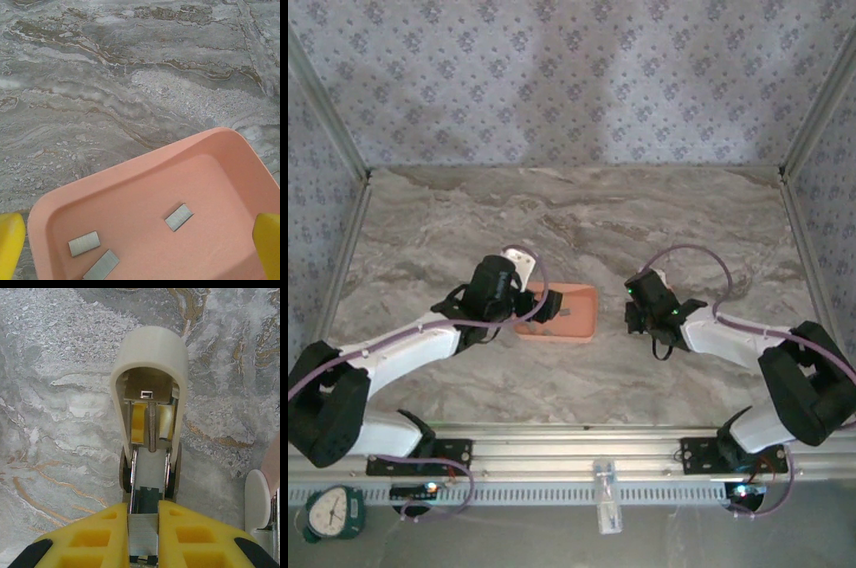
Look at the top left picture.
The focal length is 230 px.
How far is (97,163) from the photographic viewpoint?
214 millimetres

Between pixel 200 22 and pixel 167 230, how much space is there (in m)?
0.285

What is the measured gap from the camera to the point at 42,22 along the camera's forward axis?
0.927 feet

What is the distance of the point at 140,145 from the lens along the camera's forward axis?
22.9cm

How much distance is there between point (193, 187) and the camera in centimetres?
21.6

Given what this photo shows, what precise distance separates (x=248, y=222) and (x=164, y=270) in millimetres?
89

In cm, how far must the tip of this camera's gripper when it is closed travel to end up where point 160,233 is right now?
11.1

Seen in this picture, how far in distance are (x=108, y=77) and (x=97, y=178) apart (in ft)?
0.445

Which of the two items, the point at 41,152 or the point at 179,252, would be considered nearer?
the point at 179,252

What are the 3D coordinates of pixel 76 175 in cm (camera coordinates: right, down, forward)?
(-5.7, 3.2, 20.6)

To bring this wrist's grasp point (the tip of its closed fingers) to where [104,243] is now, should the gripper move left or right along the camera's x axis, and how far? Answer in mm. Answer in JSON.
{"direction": "left", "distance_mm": 28}

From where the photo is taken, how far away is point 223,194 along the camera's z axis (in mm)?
217

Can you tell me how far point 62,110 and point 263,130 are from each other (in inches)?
8.69

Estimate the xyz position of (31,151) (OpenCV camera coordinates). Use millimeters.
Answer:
(-101, 11, 209)

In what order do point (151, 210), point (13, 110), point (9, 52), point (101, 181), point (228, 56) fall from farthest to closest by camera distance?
point (228, 56) > point (9, 52) > point (13, 110) > point (151, 210) > point (101, 181)

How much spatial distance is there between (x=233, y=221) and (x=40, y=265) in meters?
0.161

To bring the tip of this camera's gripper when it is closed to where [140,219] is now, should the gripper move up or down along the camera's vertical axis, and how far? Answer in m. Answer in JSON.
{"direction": "down", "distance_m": 0.033}

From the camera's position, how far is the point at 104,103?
0.799 ft

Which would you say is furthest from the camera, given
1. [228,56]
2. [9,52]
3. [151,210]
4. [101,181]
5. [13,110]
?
[228,56]

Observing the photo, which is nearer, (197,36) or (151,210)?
(151,210)

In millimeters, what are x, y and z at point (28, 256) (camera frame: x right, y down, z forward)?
(-86, 90, 173)

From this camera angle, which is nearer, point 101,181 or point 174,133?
point 101,181

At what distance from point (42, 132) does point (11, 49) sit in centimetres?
11.6

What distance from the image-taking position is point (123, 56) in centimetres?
27.7

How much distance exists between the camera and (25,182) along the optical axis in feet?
0.646

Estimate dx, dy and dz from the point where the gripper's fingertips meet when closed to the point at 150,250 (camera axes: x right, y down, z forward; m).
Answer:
(0.009, 0.055, 0.094)

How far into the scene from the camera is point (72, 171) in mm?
207
